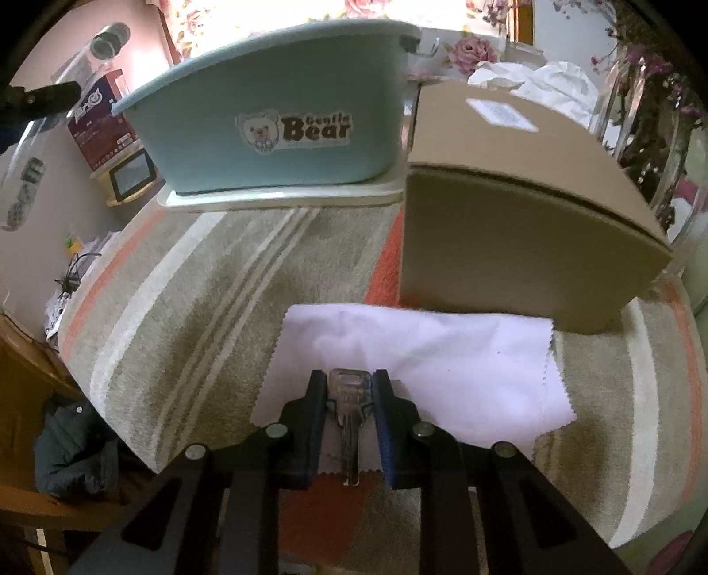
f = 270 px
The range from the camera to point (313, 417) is nine centimetres.
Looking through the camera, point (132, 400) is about fourteen centimetres away.
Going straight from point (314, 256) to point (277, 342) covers seven centimetres.
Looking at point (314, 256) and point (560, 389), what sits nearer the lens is point (560, 389).
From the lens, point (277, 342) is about fifteen centimetres away.
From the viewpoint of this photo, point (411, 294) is fourteen centimetres away.
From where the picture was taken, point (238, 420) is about thirteen centimetres away.
